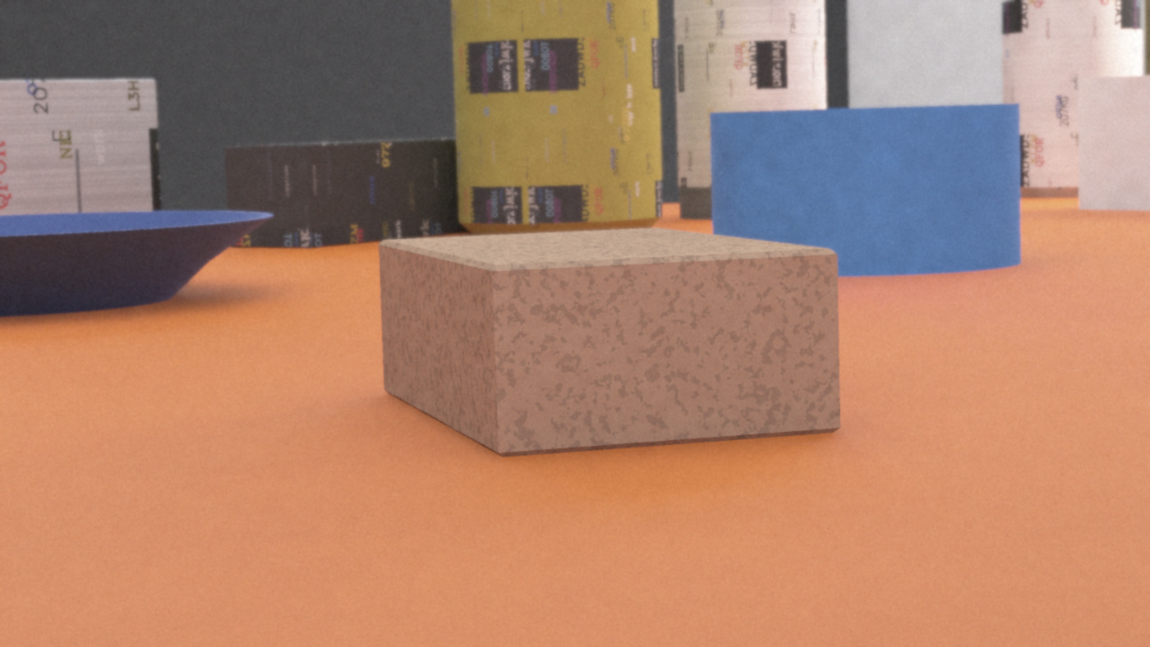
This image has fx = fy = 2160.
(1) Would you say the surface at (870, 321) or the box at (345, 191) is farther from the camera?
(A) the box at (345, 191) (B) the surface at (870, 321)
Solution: A
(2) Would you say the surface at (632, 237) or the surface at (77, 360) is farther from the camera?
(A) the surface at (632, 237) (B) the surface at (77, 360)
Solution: B
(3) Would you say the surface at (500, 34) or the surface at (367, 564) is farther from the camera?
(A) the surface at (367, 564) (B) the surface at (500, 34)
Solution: B
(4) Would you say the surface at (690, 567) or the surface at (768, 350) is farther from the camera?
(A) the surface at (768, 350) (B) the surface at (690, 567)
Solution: A
